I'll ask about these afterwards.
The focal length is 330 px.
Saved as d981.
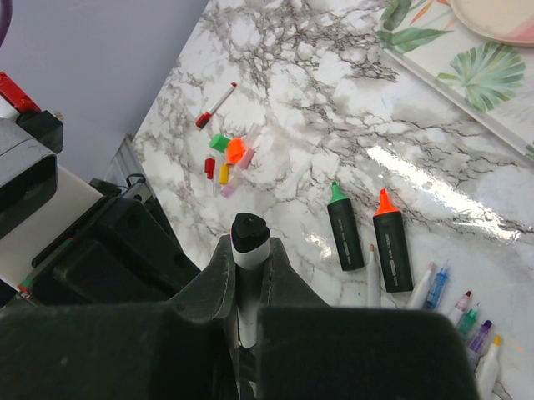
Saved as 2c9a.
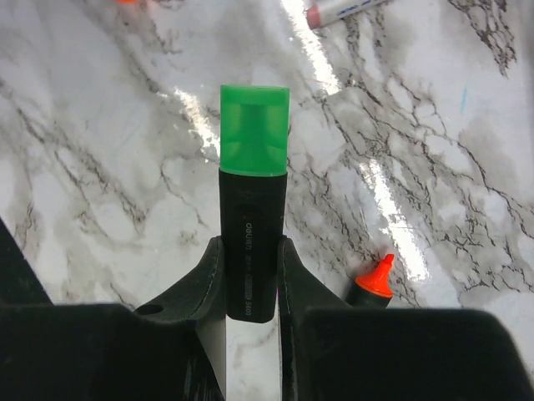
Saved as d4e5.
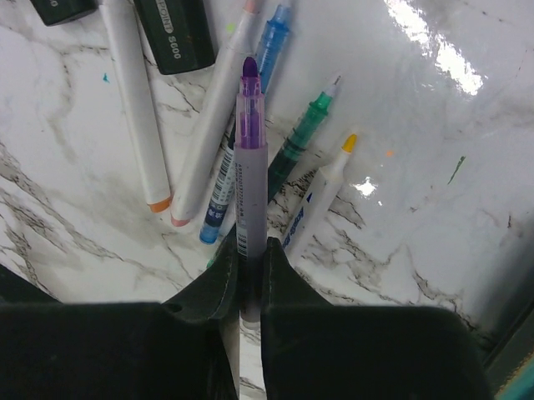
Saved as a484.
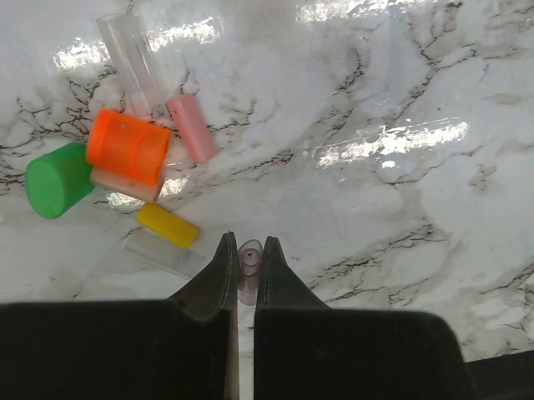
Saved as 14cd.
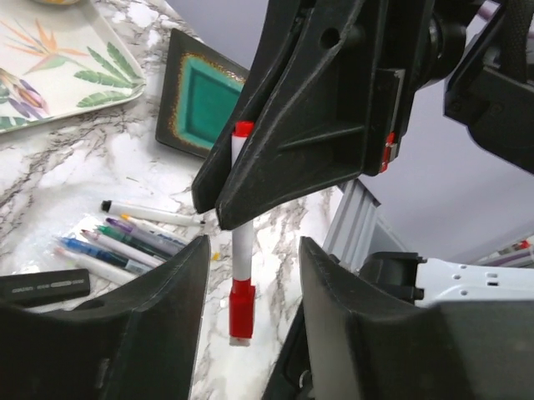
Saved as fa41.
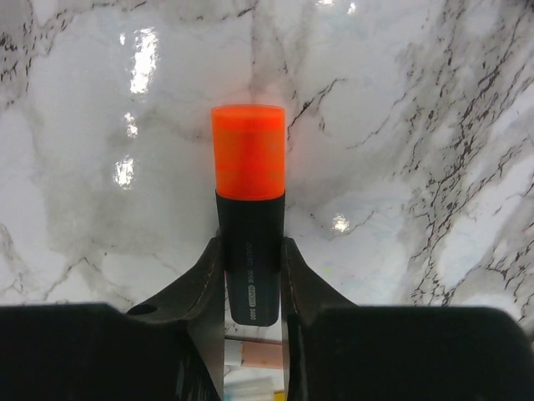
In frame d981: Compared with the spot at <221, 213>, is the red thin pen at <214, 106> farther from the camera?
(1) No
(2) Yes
(2) Yes

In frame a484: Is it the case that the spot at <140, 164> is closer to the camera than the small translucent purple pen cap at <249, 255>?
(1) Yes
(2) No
(2) No

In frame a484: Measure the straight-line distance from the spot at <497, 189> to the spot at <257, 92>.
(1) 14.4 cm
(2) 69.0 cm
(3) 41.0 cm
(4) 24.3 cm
(1) 14.4 cm

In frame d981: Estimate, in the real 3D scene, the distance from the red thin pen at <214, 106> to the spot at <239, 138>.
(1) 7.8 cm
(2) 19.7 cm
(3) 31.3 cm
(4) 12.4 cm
(4) 12.4 cm

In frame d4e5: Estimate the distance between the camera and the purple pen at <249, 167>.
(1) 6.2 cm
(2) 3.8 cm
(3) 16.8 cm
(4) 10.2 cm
(4) 10.2 cm

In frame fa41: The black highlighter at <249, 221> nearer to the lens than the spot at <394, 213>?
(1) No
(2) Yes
(2) Yes

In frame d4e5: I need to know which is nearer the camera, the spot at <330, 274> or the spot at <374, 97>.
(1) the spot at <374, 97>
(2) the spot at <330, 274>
(1) the spot at <374, 97>

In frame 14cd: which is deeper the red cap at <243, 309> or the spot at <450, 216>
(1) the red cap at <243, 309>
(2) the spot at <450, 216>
(2) the spot at <450, 216>

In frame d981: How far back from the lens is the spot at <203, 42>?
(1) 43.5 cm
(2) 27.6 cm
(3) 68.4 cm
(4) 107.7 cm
(3) 68.4 cm

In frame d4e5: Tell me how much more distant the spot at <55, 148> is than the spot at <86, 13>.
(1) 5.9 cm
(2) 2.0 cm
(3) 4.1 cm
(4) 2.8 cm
(3) 4.1 cm

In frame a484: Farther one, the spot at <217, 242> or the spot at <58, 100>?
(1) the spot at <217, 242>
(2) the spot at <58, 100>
(1) the spot at <217, 242>

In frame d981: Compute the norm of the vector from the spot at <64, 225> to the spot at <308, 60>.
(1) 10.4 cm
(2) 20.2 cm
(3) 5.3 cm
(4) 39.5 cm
(4) 39.5 cm

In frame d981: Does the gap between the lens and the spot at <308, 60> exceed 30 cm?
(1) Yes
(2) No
(1) Yes

